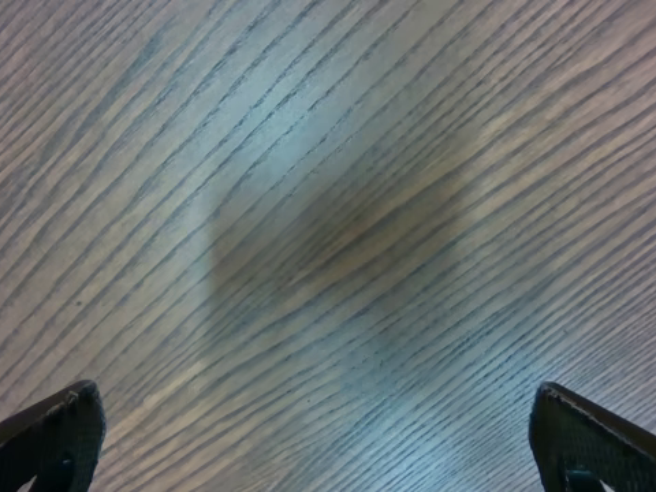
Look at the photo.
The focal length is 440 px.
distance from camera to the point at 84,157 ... 19 centimeters
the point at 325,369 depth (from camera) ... 21 centimeters
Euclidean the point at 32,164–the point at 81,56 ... 5 centimeters
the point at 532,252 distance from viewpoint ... 20 centimeters
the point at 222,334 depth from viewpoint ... 21 centimeters
